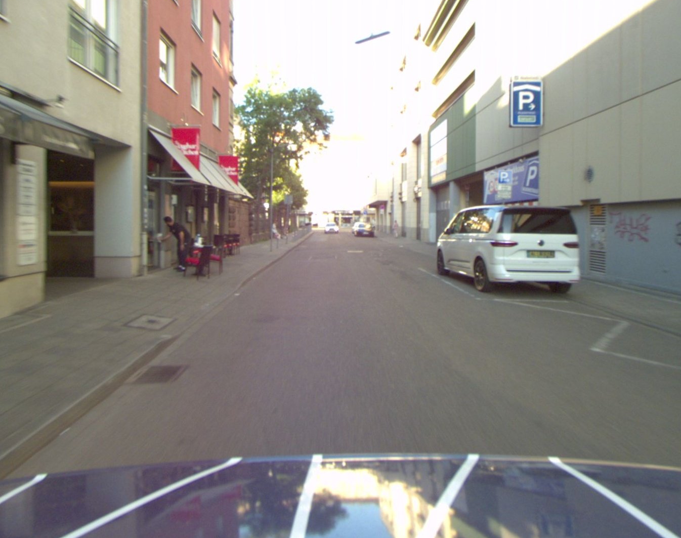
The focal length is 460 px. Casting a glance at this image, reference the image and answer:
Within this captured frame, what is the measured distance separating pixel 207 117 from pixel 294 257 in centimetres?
764

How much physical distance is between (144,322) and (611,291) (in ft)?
33.6

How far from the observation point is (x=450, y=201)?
91.5 feet

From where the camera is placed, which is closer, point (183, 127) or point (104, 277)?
point (104, 277)

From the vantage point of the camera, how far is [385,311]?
8530mm

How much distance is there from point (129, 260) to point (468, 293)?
25.3ft

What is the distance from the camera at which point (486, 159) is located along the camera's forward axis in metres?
21.1

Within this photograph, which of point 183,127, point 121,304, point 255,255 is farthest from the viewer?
point 255,255

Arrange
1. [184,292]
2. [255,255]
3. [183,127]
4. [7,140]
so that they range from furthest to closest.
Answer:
[255,255] → [183,127] → [184,292] → [7,140]

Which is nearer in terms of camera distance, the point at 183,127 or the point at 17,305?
the point at 17,305

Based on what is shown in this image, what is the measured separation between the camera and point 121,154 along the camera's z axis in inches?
393

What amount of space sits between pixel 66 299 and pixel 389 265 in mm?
10795

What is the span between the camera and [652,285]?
10.8 metres

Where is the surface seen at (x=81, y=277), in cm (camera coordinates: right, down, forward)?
(-623, 18, 1079)

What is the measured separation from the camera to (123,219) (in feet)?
33.2

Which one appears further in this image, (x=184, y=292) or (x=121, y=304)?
(x=184, y=292)

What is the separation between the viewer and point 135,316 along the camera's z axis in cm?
778

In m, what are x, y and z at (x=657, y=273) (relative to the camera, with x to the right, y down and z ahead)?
(6.99, 0.04, 10.64)

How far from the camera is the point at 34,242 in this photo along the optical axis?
22.5ft

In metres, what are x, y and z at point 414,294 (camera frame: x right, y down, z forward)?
(1.59, 0.53, 10.34)

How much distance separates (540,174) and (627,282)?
5265 millimetres

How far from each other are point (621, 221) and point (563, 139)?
11.7ft

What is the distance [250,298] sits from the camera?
33.6 feet
